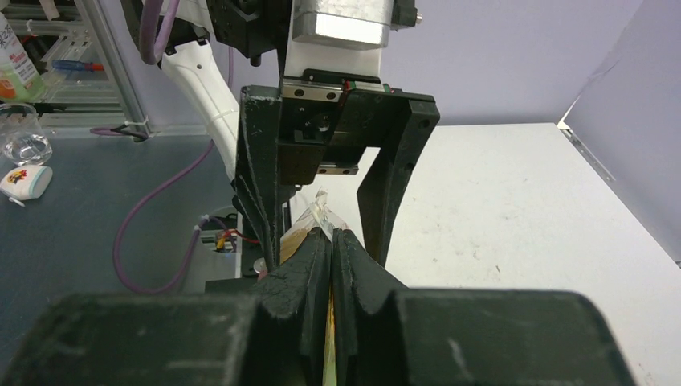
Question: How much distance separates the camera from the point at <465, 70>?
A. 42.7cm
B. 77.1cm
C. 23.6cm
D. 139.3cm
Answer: B

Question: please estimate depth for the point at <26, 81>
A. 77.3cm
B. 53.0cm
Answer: A

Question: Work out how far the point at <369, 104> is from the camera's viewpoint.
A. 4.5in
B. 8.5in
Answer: B

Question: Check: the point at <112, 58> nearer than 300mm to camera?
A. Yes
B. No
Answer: B

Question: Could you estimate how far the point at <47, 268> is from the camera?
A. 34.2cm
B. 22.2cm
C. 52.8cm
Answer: C

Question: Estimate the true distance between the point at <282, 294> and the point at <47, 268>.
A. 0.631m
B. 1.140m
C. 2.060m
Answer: A

